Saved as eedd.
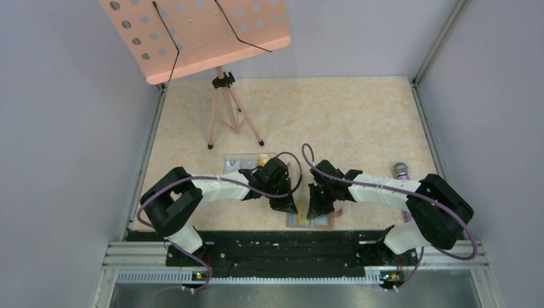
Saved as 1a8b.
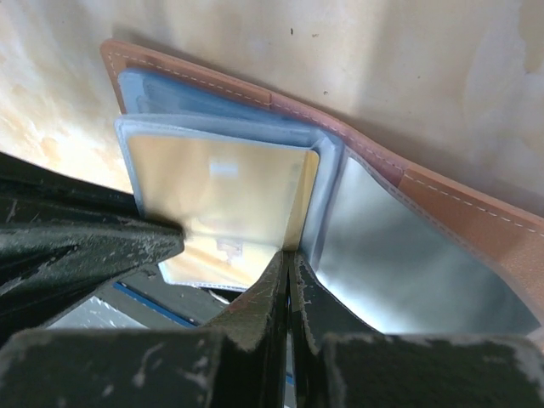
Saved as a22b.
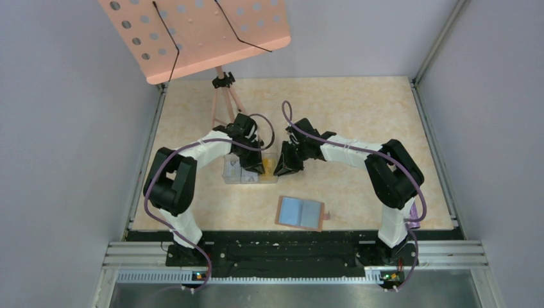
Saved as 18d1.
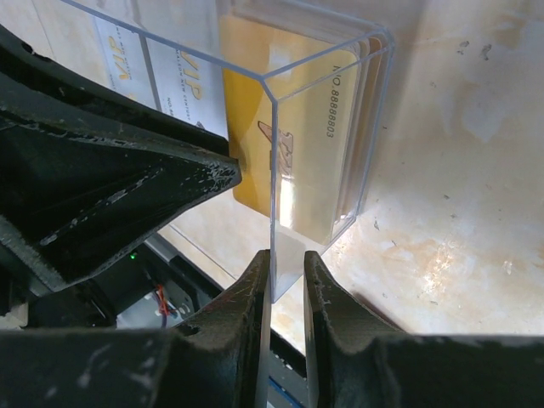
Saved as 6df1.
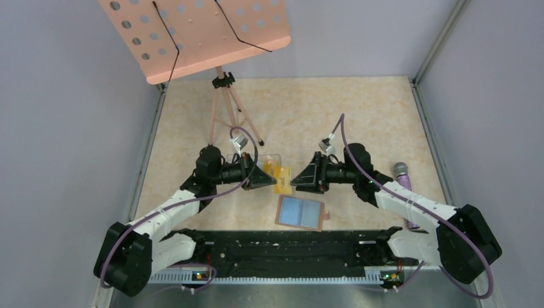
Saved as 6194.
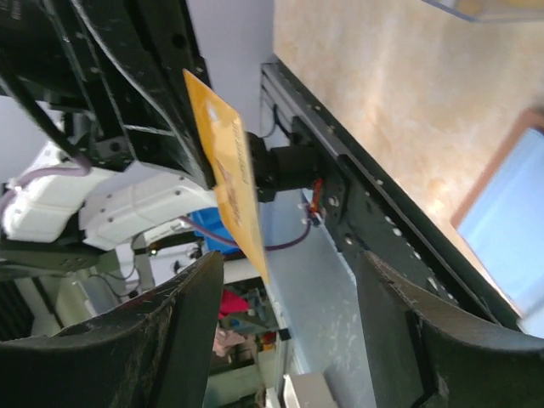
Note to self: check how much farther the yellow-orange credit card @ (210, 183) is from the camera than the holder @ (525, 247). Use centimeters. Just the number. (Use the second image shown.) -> 3.1
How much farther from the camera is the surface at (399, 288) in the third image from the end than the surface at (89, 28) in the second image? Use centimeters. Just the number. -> 5.6
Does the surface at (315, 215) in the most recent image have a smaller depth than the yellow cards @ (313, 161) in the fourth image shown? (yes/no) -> No
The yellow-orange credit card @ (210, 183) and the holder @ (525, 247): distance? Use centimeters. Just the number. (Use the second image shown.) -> 9.0
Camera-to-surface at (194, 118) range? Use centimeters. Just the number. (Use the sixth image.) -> 18.2
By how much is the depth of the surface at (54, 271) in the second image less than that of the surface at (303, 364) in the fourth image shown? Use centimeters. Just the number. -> 20.8
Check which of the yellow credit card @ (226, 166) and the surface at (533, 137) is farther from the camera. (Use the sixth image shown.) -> surface at (533, 137)
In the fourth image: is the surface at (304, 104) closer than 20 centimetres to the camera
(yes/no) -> Yes
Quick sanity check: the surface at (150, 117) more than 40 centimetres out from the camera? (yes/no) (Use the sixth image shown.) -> No
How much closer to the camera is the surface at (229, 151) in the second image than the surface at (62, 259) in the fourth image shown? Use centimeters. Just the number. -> 2.6
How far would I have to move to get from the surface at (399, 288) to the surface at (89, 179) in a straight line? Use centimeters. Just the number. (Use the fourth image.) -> 14.7
